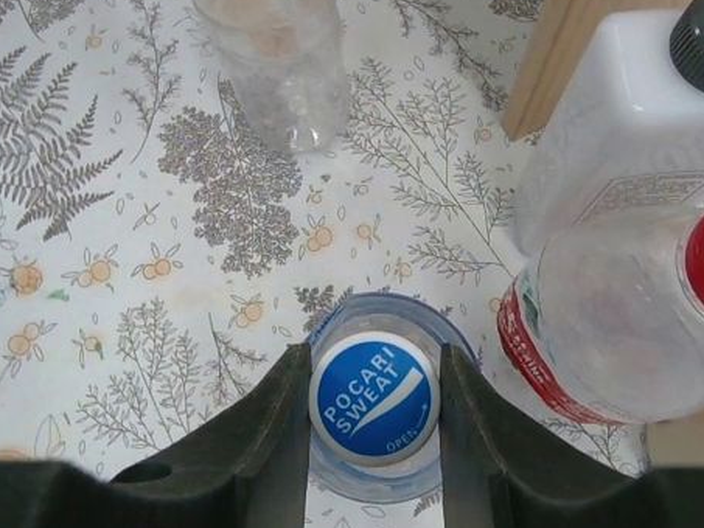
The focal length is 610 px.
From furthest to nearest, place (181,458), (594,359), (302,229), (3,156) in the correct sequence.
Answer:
(3,156)
(302,229)
(594,359)
(181,458)

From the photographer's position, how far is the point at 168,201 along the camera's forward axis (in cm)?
37.6

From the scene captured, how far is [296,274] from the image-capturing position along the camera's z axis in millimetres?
359

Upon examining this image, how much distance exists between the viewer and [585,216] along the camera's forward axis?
283 millimetres

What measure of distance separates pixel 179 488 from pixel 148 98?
37.1 cm

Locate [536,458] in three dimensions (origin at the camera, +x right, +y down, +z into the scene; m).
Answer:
(0.025, 0.026, 0.079)

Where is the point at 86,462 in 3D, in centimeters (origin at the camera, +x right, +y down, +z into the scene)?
(-14.5, 10.8, 33.6)

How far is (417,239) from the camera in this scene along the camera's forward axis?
360 millimetres

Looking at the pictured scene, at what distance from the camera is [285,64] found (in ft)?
0.931

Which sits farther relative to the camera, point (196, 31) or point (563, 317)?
point (196, 31)

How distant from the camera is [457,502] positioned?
0.370 feet

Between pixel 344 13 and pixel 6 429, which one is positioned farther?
pixel 344 13

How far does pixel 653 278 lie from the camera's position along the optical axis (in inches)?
5.88

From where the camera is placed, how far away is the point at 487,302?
13.69 inches

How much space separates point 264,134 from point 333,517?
21.9 centimetres

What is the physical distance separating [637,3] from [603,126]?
10.6 cm

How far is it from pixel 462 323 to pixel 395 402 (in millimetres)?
223

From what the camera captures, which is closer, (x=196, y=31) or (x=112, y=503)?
(x=112, y=503)

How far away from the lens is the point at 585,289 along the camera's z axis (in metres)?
0.187

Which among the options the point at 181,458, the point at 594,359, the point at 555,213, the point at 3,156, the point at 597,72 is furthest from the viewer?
the point at 3,156

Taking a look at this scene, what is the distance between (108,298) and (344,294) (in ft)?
0.451

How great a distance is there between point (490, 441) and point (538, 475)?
1.5cm

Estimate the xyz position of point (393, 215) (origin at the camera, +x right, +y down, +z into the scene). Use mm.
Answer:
(25, -29, 365)
